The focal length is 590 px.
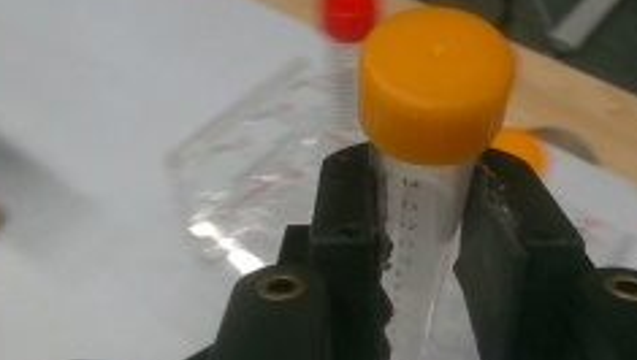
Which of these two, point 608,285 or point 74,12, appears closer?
point 608,285

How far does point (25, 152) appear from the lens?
1.060 ft

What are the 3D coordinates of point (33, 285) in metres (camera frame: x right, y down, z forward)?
(-0.126, 0.047, 0.273)

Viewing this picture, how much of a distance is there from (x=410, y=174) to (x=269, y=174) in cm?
14.7

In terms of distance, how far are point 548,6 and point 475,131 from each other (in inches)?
61.70

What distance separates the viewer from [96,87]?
14.00 inches

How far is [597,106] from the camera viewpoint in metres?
0.370

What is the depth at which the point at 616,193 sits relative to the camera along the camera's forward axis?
0.302 m

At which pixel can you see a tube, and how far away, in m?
[421,177], 0.078 m

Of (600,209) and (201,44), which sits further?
(201,44)

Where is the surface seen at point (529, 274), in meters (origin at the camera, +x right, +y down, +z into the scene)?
(0.026, 0.012, 0.072)

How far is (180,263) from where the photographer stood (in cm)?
27.9

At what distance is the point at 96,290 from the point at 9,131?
12.1 centimetres

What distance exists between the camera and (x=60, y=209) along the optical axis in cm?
29.9

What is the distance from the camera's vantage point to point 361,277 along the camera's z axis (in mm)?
75

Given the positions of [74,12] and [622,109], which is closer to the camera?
[622,109]

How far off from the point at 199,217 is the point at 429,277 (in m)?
0.170

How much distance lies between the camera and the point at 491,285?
8.2cm
